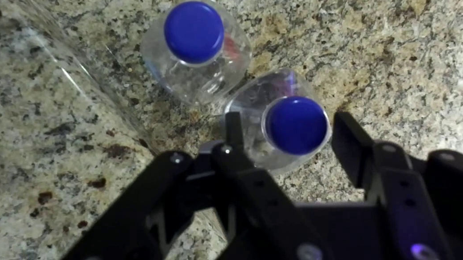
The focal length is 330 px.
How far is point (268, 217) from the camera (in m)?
0.08
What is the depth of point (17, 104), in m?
0.21
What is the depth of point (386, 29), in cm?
35.6
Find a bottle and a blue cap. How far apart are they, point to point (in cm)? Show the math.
Bottle: pixel (285, 122), depth ≈ 16.2 cm
Blue cap: pixel (194, 31), depth ≈ 15.9 cm
Difference across the image ≈ 6.3 cm
Depth difference = 16.2 − 15.9 = 0.3 cm
Total distance = √(difference across the image² + depth difference²) = √(6.3² + 0.3²) = 6.3 cm
